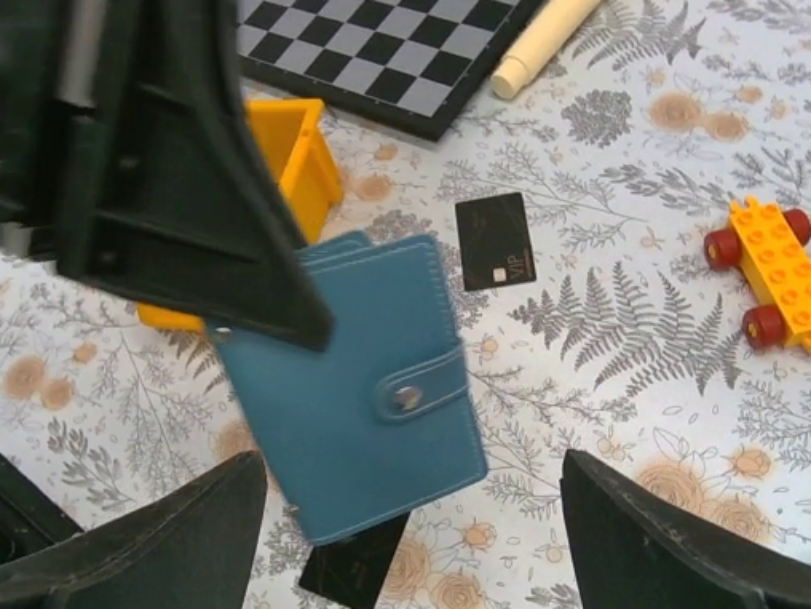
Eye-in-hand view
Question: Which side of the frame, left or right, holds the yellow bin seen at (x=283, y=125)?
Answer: left

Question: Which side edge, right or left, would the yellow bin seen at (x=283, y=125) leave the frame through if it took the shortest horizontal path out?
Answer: left

